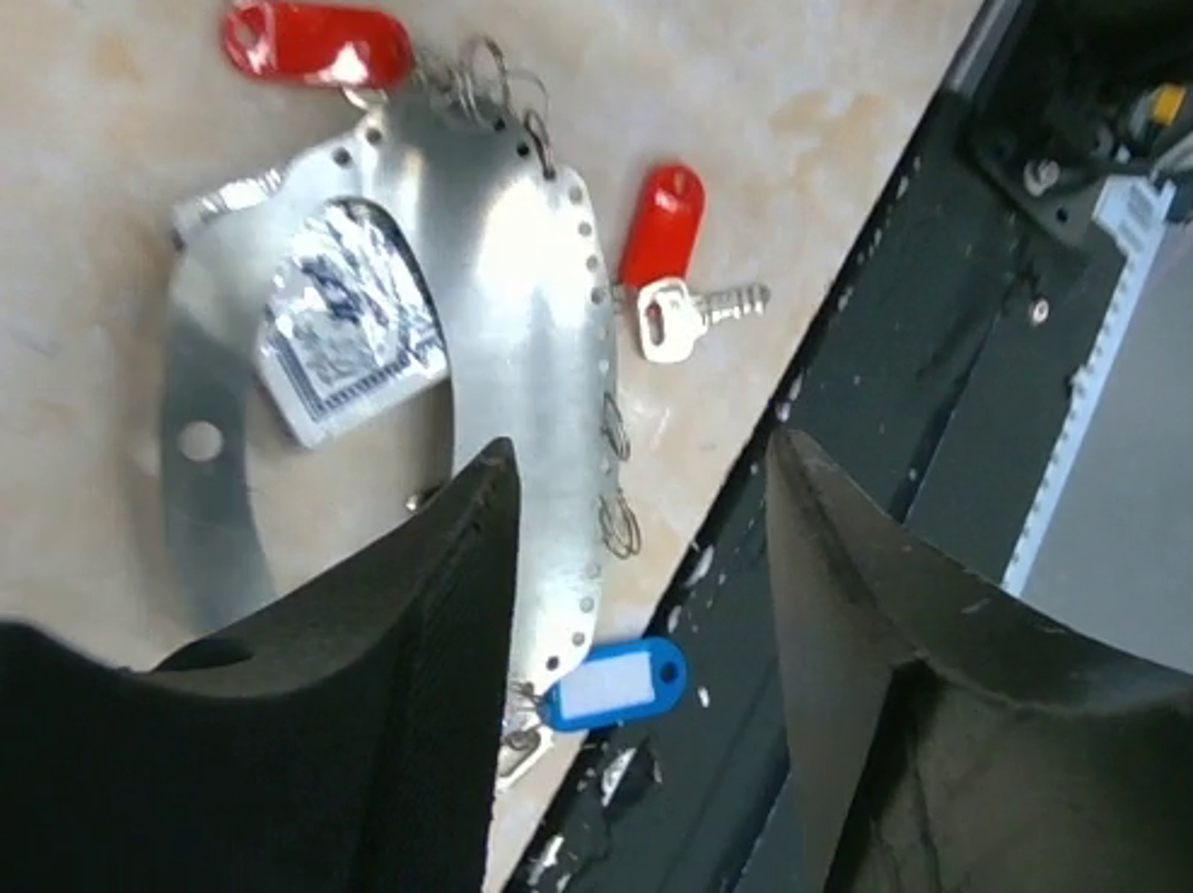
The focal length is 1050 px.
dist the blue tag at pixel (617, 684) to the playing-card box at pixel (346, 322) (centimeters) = 13.2
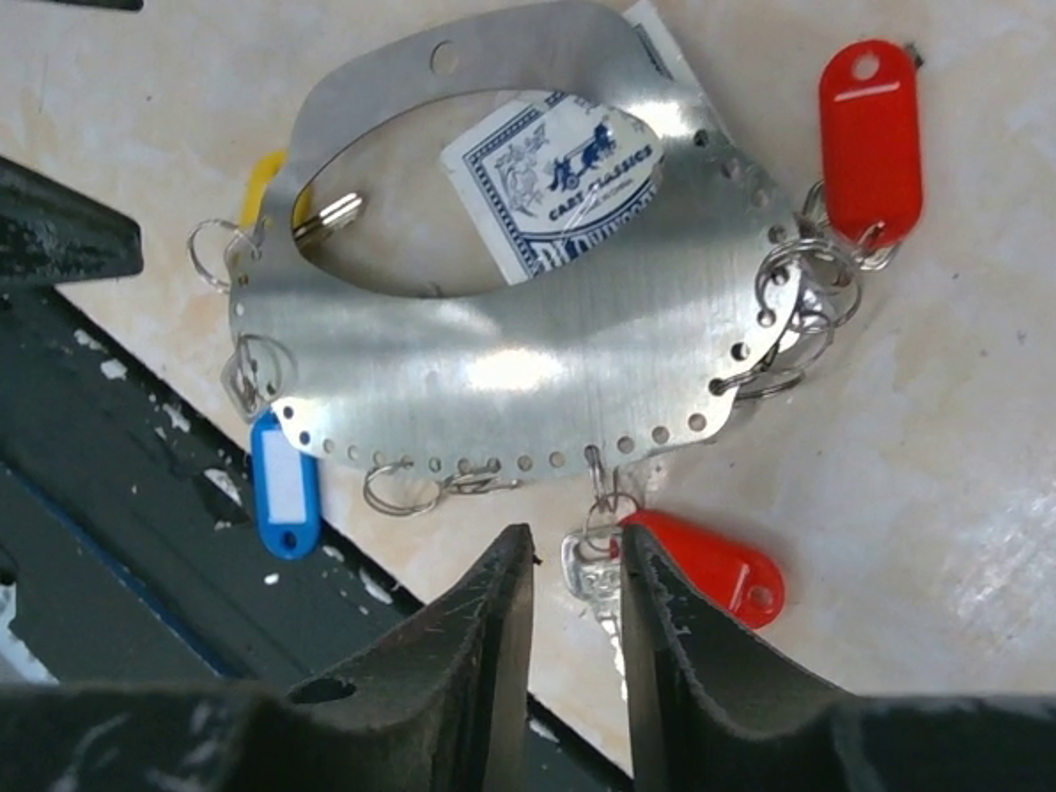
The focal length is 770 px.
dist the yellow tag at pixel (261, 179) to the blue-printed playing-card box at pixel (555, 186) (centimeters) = 10.8
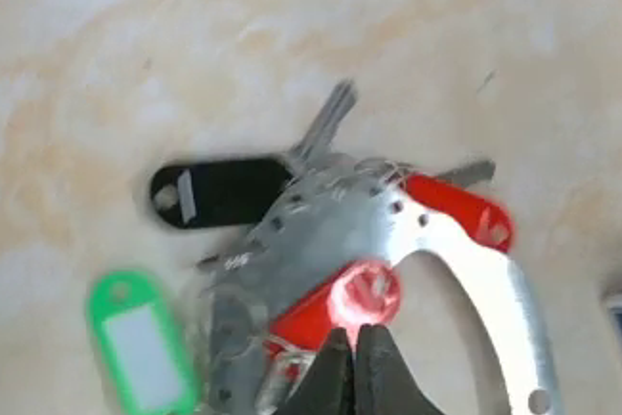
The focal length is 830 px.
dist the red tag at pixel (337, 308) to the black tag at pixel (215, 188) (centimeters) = 5.3
